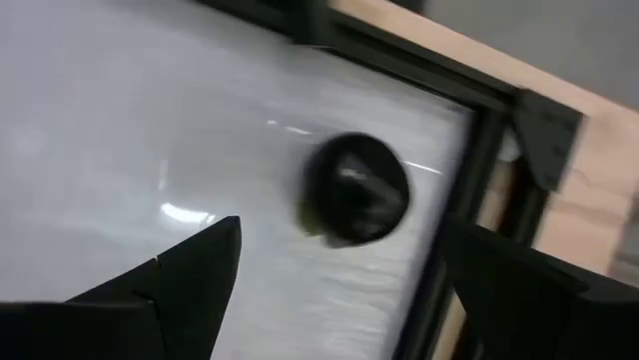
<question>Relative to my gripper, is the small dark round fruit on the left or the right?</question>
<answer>right</answer>
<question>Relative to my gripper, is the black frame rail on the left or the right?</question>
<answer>right</answer>
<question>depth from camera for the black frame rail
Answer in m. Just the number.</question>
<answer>0.227</answer>
